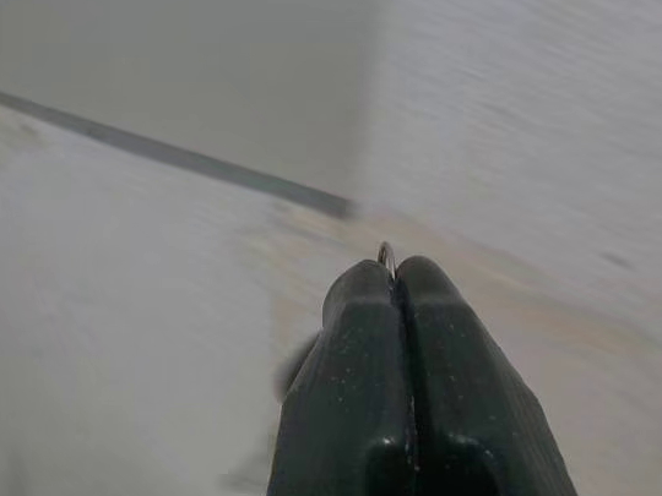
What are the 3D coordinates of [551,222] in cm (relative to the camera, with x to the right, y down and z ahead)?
(8.1, -0.9, 18.1)

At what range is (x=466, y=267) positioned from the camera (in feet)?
0.666

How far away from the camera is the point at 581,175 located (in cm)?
17.0

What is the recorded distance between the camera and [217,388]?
0.311 metres

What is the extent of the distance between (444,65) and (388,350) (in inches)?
5.44

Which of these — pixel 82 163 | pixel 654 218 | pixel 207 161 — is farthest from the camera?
pixel 82 163

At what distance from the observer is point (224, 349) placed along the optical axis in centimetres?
29.3

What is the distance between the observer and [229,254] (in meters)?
0.261

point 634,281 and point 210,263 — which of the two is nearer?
point 634,281

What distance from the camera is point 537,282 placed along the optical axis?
19.3 centimetres

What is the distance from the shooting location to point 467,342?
0.067 meters

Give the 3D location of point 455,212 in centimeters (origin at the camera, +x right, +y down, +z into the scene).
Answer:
(4.9, -1.4, 19.5)

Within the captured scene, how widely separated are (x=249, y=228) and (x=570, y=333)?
152 mm

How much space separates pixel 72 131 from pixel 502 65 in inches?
9.04

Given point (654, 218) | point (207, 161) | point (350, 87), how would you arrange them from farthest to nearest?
point (207, 161), point (350, 87), point (654, 218)

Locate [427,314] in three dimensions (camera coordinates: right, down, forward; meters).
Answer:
(0.014, 0.010, 0.072)

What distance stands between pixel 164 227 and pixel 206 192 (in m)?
0.042

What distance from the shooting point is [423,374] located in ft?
0.210

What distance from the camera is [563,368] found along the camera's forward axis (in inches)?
7.94

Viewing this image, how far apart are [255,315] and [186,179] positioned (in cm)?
8.0

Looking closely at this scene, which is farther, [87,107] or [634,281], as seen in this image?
[87,107]

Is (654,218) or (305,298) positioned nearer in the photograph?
(654,218)

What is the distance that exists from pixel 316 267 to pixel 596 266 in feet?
0.391
